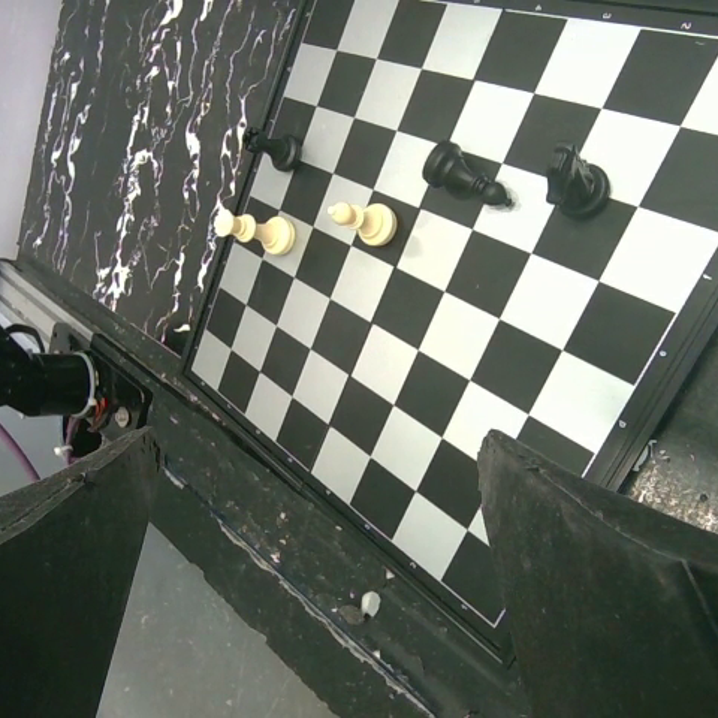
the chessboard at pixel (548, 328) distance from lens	28 cm.
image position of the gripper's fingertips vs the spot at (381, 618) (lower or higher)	Higher.
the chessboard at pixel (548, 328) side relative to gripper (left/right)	Right.
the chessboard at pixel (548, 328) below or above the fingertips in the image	Above.
